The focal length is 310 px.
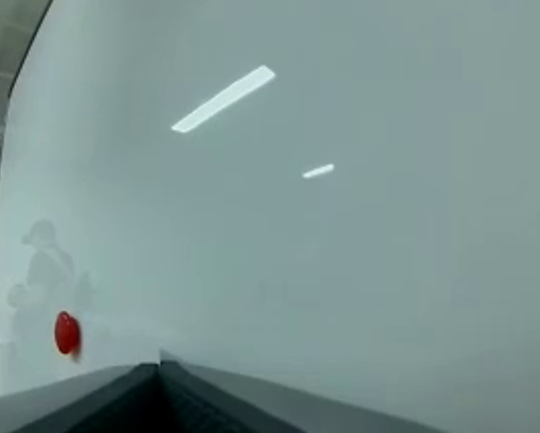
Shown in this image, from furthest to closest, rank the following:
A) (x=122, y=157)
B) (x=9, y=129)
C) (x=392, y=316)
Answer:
(x=9, y=129) → (x=122, y=157) → (x=392, y=316)

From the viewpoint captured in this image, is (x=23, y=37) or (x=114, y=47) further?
(x=23, y=37)

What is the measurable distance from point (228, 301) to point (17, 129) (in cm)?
50.7

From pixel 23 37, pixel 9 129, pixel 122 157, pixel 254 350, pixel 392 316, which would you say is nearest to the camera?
pixel 392 316

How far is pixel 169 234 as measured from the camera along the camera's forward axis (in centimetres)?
12.7

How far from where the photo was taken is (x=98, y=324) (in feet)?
0.509

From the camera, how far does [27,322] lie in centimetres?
24.7

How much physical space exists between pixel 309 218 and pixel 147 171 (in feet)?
0.294

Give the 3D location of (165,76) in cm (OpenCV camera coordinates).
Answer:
(-5.0, -7.2, 14.1)

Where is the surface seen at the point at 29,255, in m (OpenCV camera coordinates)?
(-0.250, 0.045, 0.257)

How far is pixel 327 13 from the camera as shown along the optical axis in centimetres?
9.2

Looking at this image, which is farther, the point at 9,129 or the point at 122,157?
the point at 9,129

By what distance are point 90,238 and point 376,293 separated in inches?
6.58

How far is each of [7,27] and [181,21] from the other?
337.9cm

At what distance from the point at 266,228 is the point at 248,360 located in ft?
0.167

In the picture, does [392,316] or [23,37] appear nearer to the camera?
[392,316]

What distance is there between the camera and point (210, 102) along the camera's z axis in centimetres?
12.1

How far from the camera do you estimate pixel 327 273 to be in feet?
0.284

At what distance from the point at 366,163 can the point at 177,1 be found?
0.138m

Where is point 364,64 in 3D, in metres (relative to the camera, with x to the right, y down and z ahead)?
(0.028, -0.042, 0.085)

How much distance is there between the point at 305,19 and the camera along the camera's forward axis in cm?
9.6

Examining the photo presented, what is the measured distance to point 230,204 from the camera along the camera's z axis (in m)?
0.109

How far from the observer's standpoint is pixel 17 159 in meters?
0.348
